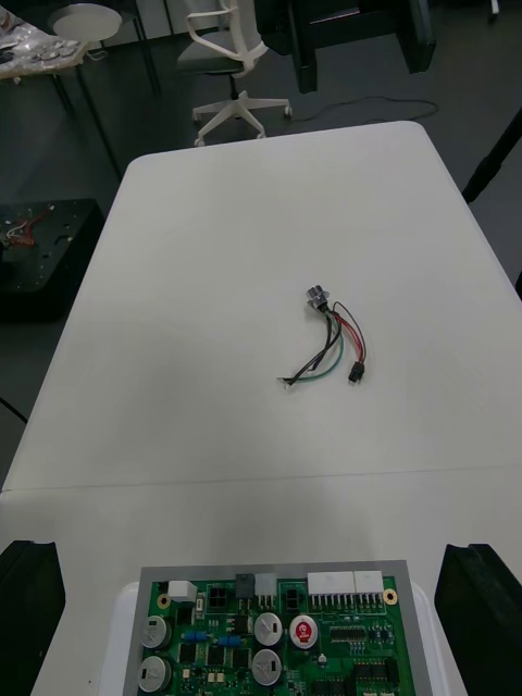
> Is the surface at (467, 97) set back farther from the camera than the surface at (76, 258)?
Yes
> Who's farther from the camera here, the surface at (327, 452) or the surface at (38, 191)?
The surface at (38, 191)
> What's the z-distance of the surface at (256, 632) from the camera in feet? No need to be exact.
1 ft
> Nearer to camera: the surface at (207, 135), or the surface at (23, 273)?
The surface at (23, 273)
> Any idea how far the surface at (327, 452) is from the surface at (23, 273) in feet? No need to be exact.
6 ft
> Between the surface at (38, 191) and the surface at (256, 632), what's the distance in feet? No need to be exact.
10 ft
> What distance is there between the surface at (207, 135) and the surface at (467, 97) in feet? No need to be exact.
5 ft
